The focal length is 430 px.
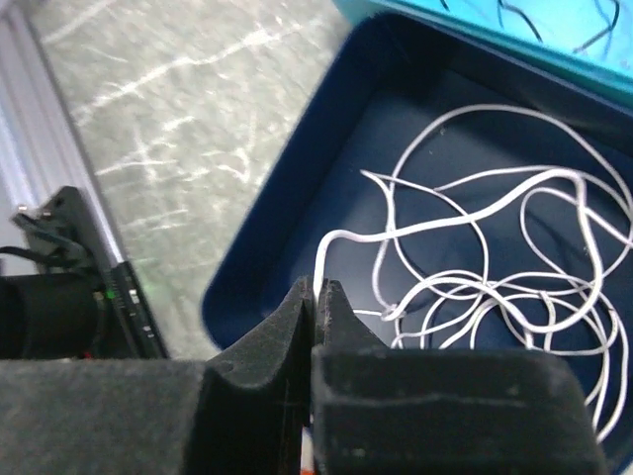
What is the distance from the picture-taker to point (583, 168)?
0.647ft

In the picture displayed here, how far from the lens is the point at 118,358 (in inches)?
12.52

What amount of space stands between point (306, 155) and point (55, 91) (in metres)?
0.283

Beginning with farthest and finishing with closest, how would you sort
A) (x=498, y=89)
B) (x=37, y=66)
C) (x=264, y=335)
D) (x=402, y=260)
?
1. (x=37, y=66)
2. (x=402, y=260)
3. (x=498, y=89)
4. (x=264, y=335)

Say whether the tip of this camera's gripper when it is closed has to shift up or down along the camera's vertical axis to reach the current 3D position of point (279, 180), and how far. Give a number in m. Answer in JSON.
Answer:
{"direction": "up", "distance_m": 0.046}

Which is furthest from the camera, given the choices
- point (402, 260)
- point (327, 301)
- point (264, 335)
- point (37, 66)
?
point (37, 66)

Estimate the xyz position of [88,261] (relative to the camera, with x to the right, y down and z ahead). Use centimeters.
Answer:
(-17.4, 1.9, 33.6)

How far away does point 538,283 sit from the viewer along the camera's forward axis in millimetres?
205

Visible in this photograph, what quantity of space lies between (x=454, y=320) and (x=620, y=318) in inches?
2.96

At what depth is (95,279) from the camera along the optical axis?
12.95 inches

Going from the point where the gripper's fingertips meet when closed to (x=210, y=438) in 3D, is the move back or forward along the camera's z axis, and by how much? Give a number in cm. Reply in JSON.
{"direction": "back", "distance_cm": 11.2}

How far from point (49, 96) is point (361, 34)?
1.028ft

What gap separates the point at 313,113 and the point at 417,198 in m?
0.074

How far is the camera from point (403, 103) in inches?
9.36

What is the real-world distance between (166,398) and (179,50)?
13.09 inches

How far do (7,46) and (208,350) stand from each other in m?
0.349

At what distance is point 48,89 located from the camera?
0.380m

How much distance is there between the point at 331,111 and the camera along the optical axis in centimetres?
21.7

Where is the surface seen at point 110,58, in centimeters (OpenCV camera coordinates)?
(-16.5, -14.3, 35.0)

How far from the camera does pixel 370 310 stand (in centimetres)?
24.2

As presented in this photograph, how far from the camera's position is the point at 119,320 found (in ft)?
1.055

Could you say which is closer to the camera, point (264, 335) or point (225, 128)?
point (264, 335)

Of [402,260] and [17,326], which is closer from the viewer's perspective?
[402,260]

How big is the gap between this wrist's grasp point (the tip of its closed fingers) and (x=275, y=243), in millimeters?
108

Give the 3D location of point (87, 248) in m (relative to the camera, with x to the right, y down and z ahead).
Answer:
(-0.176, 0.009, 0.339)

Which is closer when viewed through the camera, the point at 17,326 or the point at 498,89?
the point at 498,89

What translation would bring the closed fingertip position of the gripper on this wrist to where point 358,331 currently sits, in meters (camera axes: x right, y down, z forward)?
(0.008, 0.003, -0.053)
